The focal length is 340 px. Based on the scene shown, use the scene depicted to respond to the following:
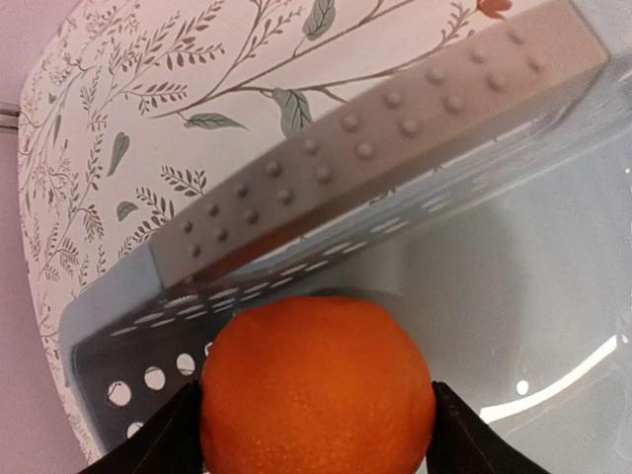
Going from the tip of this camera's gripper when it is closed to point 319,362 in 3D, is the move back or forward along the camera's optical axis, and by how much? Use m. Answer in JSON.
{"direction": "back", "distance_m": 0.021}

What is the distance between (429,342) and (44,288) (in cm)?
32.9

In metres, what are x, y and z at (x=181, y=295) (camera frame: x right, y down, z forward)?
(-0.029, 0.014, 0.069)

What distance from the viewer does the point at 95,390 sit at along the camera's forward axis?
0.082 meters

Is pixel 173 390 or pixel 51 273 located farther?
pixel 51 273

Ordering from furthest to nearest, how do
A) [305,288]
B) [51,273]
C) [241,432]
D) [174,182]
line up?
[51,273], [174,182], [305,288], [241,432]

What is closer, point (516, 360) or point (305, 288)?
point (516, 360)

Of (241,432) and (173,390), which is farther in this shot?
(173,390)

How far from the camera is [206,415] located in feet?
0.252

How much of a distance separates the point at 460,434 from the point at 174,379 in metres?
0.097

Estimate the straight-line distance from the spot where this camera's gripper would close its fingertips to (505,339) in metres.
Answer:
0.071

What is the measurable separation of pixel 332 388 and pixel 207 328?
0.258ft

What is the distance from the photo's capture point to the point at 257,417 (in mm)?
67

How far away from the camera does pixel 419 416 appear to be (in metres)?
0.073

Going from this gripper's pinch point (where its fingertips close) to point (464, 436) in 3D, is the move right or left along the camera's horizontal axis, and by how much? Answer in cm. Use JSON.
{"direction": "right", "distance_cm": 3.4}

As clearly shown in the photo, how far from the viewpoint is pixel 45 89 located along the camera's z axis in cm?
24.9

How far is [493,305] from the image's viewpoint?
0.106 metres

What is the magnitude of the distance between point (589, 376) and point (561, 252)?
5.2 centimetres

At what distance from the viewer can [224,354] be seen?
80mm

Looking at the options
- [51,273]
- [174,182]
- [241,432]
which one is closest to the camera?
[241,432]

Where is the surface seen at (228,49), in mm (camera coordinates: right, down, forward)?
(-43, -93, 151)

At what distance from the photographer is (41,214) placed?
0.246 metres

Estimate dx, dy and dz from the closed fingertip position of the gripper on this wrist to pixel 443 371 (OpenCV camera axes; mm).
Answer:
(49, 1, 20)

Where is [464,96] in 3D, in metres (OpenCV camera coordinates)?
(0.019, -0.017, 0.037)

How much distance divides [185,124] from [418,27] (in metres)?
0.123

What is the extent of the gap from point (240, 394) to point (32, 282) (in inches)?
13.34

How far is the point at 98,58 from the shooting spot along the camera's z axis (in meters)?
0.204
